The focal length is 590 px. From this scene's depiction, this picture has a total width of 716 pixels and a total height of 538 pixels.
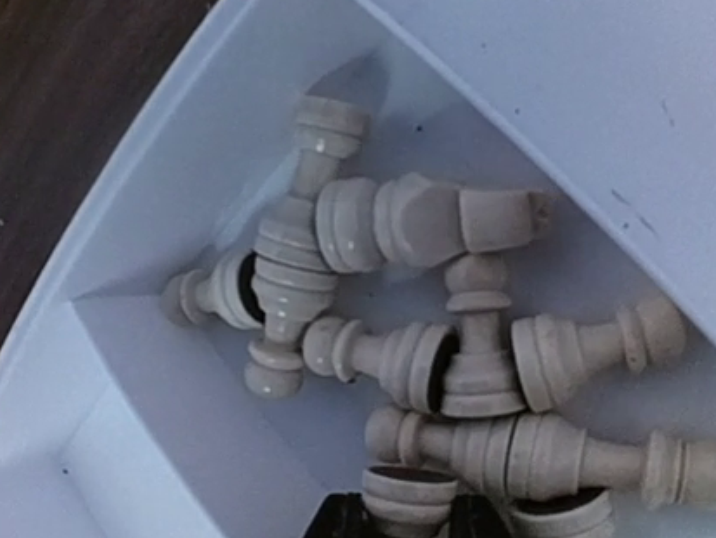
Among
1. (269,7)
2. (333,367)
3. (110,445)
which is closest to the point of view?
(269,7)

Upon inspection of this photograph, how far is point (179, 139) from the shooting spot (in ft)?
0.314

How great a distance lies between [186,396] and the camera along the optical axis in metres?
0.114

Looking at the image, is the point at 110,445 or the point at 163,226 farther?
the point at 110,445

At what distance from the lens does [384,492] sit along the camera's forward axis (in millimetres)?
87

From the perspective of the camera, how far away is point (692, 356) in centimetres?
8.9

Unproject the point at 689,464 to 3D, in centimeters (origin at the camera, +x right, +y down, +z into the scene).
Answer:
(5.3, 3.3, 8.2)

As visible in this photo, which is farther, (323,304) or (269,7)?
(323,304)

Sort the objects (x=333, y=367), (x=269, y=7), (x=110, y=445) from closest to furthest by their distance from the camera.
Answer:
1. (x=269, y=7)
2. (x=333, y=367)
3. (x=110, y=445)

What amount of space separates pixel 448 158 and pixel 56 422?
125 mm

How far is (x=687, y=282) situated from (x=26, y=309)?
0.126 m

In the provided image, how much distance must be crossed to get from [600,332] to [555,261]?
0.017m

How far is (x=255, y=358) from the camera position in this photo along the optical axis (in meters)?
0.112

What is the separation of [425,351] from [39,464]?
0.128 metres

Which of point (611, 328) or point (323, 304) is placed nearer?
point (611, 328)

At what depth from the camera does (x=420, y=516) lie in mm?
85

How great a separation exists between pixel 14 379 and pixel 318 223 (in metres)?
0.081

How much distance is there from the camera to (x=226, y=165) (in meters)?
0.110

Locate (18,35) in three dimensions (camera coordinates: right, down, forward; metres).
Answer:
(-0.123, -0.079, 0.174)

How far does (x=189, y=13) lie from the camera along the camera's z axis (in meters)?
0.138

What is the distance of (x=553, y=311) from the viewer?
9.9 centimetres

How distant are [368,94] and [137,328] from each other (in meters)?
0.067

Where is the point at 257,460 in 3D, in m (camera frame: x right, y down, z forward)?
(-0.020, 0.038, 0.113)
